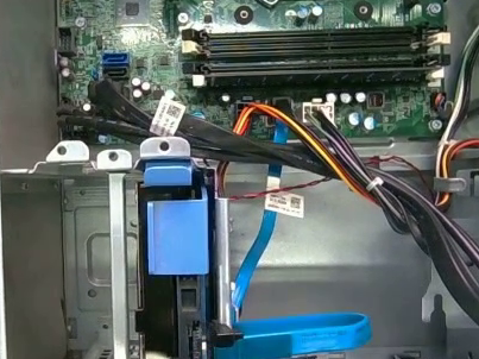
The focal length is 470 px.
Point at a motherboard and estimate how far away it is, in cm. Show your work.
Position in the image: (301, 11)
Endpoints: (60, 22), (445, 22)
Size in the image = 445 - 60 = 385 px
Physical size ≈ 24.4 cm
Depth = focal length × physical size / size in the image = 470 × 24.4 / 385 = 29.8 cm
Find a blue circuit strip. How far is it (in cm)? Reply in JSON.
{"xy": [257, 251], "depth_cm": 26.2}
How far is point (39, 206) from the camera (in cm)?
27.2
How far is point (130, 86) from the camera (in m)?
0.305
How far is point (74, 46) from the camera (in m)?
0.302
